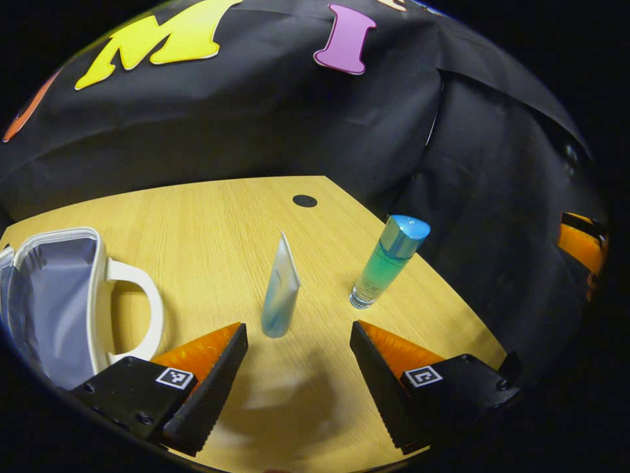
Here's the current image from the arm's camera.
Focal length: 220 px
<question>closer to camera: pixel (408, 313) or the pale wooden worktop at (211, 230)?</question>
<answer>Pixel (408, 313).</answer>
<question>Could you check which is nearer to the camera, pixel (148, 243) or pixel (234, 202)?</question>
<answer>Pixel (148, 243).</answer>
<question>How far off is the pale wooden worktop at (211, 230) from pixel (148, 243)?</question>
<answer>About 11.3 cm.</answer>
